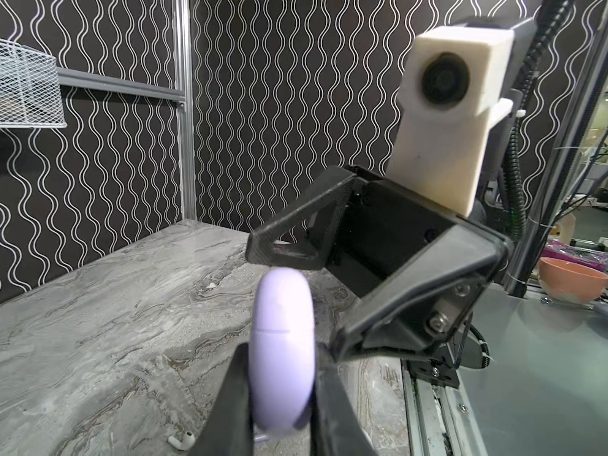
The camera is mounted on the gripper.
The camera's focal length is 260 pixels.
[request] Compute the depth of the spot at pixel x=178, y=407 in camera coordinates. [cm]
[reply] 33.6
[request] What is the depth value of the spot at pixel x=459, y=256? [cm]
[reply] 11.3
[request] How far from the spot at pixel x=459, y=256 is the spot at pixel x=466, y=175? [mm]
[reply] 42
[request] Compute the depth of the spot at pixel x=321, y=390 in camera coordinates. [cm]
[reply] 7.5
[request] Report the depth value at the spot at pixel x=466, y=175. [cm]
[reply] 13.1
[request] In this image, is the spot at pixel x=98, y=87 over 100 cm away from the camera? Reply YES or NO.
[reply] NO
